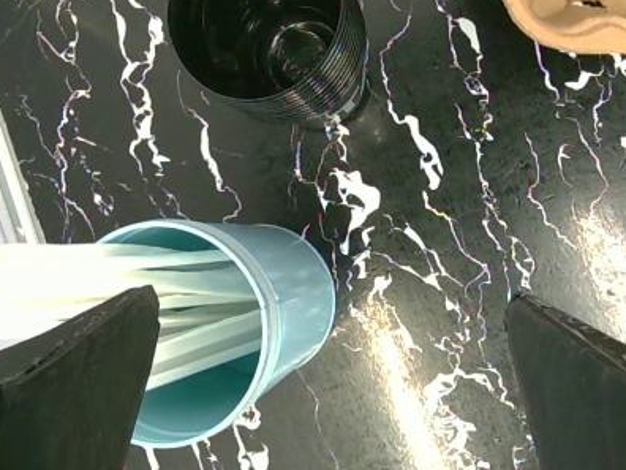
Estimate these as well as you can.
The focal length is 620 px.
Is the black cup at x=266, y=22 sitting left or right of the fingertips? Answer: Left.
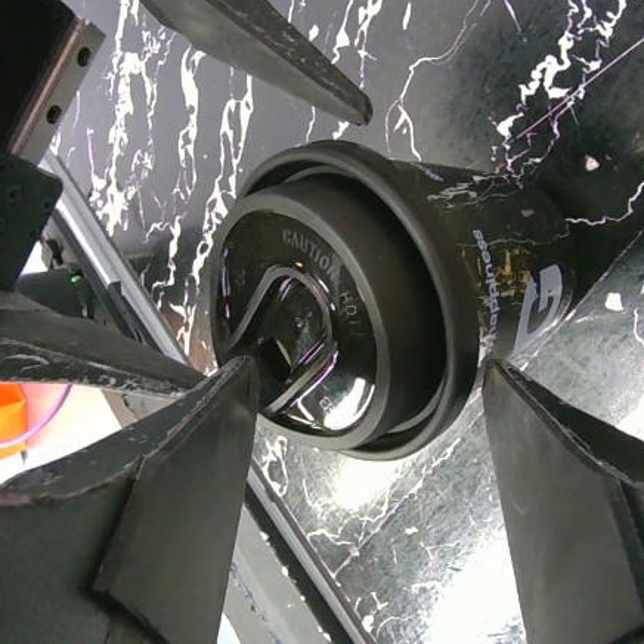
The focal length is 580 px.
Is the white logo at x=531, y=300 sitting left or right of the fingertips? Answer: Right.
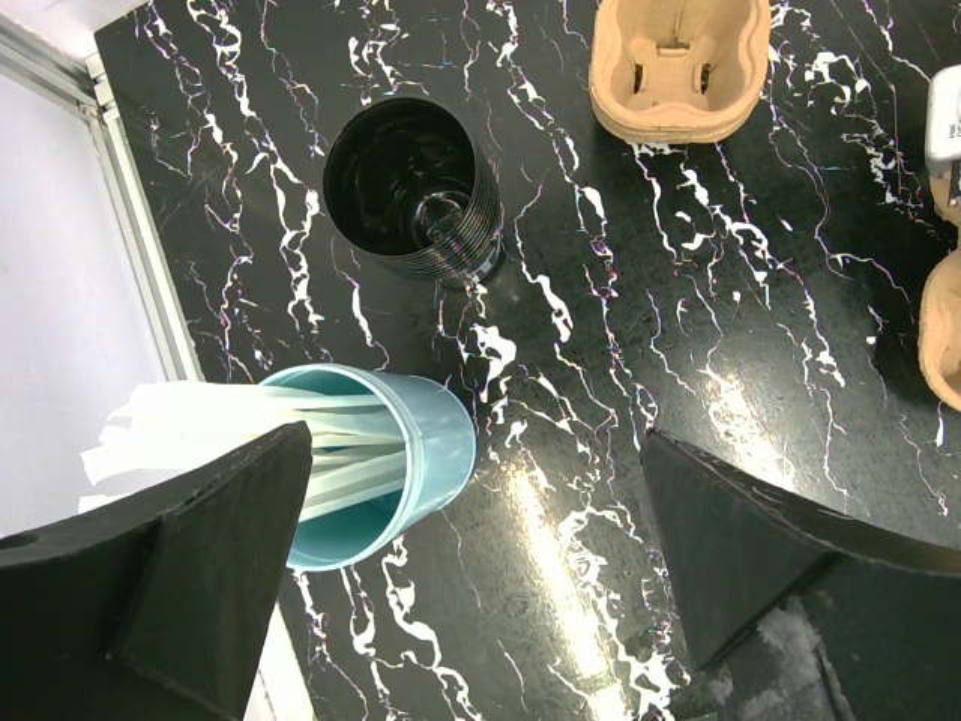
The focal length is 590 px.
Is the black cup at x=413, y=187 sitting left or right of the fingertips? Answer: Left.
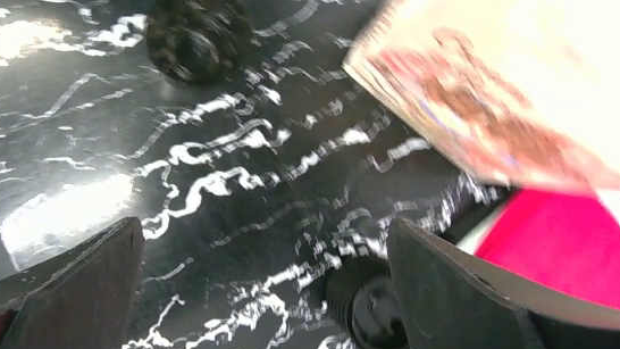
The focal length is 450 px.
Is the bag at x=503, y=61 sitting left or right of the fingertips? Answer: Right.
